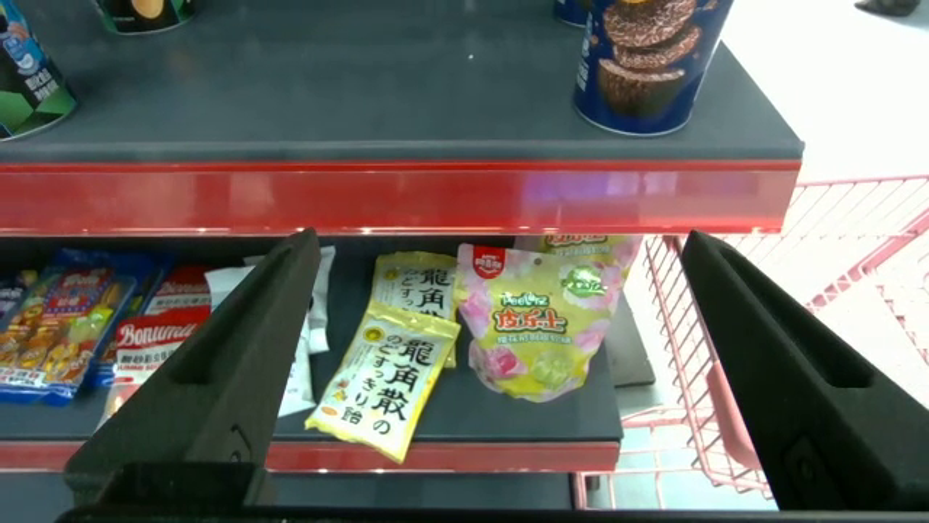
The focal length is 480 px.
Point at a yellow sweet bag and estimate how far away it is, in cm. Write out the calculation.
Location: (372, 401)
Edges: (354, 441), (412, 313)
Apparent size = sqrt((412 - 354)^2 + (441 - 313)^2) = 141 px
True size: about 18.1 cm
Distance = focal length * true size / apparent size = 480 * 18.1 / 141 = 61.6 cm
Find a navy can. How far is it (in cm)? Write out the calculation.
Location: (653, 37)
Edges: (583, 50), (704, 71)
Apparent size = sqrt((704 - 583)^2 + (71 - 50)^2) = 123 px
True size: about 5.8 cm
Distance = focal length * true size / apparent size = 480 * 5.8 / 123 = 22.6 cm
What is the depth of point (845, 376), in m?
0.081
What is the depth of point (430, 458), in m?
0.577
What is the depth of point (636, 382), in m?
1.039
